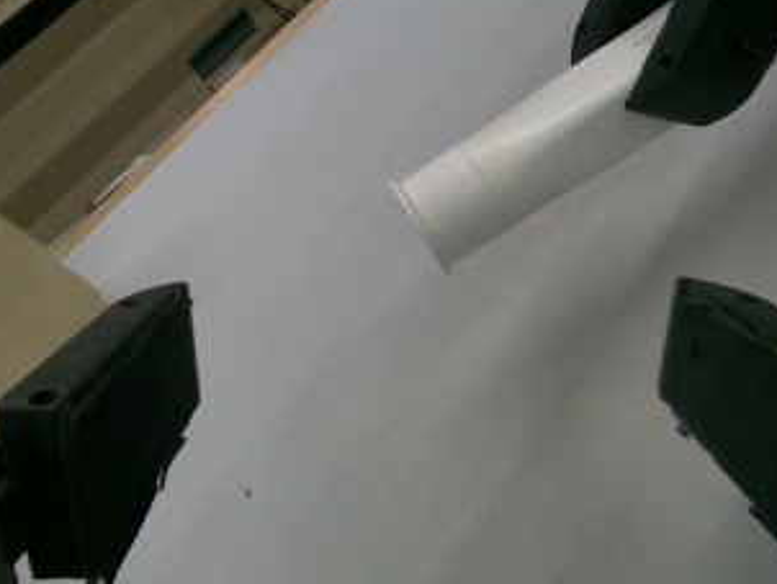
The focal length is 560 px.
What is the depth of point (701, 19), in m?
0.105
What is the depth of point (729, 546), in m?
0.114
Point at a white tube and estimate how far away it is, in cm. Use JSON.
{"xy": [569, 132], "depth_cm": 12.4}
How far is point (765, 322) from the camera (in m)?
0.073
